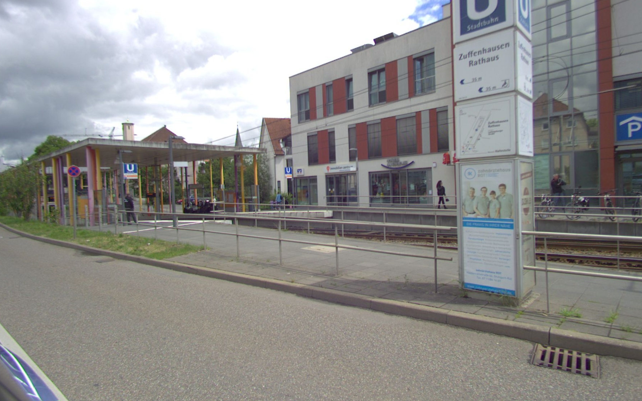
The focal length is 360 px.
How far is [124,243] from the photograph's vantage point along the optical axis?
1189 centimetres

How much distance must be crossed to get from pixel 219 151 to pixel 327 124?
962cm

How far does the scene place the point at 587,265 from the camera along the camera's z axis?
6.84 metres

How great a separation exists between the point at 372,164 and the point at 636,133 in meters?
15.3

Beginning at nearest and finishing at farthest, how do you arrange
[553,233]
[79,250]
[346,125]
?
[553,233] < [79,250] < [346,125]

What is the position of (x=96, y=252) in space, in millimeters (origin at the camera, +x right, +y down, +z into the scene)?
(-6698, 1498, 10514)

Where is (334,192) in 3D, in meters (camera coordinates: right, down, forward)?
(1.15, -0.75, 31.35)

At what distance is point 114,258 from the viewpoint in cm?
966

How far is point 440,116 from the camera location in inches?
959

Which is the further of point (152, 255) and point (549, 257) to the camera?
point (152, 255)

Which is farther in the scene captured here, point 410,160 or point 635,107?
point 410,160

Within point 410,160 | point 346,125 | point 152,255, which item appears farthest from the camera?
point 346,125

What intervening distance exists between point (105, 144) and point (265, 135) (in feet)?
111

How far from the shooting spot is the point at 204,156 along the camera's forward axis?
31.2 m

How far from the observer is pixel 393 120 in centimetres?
2670

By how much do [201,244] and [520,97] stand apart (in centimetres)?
916

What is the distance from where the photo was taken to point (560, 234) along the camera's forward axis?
4.08 meters

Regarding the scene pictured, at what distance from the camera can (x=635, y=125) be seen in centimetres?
1790

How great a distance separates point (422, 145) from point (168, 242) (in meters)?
19.0

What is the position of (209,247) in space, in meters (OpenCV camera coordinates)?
(-3.13, 1.28, 10.05)

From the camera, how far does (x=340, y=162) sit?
100 feet

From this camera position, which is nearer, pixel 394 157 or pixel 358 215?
pixel 358 215

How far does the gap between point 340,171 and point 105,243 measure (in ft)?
67.6
